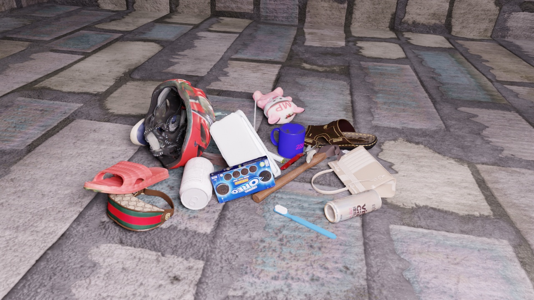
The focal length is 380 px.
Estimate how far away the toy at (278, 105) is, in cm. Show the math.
Edge pixels: (256, 90), (283, 124)
True span across the view ≈ 15.5 cm
Span in pixels = √((283 - 256)² + (124 - 90)²) = 43 px
Depth = focal length × true span / span in pixels = 380 × 15.5 / 43 = 137.0 cm
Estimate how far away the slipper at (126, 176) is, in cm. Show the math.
Edge pixels: (93, 178), (168, 177)
True span across the view ≈ 18.4 cm
Span in pixels = √((168 - 93)² + (178 - 177)²) = 75 px
Depth = focal length × true span / span in pixels = 380 × 18.4 / 75 = 93.2 cm
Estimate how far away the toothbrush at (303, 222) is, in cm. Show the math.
Edge pixels: (274, 206), (336, 237)
True span across the view ≈ 16.4 cm
Span in pixels = √((336 - 274)² + (237 - 206)²) = 69 px
Depth = focal length × true span / span in pixels = 380 × 16.4 / 69 = 90.3 cm
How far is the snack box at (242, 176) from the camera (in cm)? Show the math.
Edge pixels: (213, 188), (271, 170)
True span across the view ≈ 15.2 cm
Span in pixels = √((271 - 213)² + (188 - 170)²) = 61 px
Depth = focal length × true span / span in pixels = 380 × 15.2 / 61 = 94.7 cm
